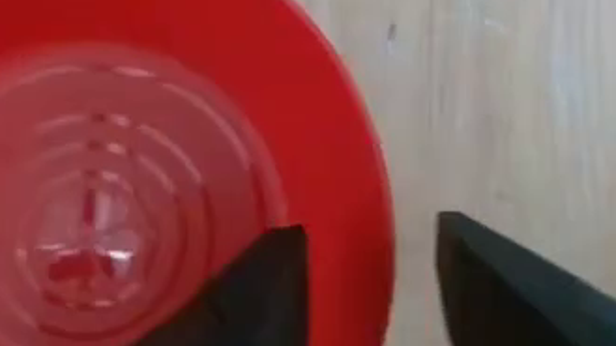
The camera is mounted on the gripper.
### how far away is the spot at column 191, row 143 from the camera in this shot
128 millimeters

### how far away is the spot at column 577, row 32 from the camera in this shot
153 millimeters

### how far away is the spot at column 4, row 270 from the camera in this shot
126 millimeters

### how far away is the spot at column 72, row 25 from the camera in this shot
119 millimeters

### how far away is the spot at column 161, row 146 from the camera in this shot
128 millimeters

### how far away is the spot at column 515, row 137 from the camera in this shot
149 millimeters

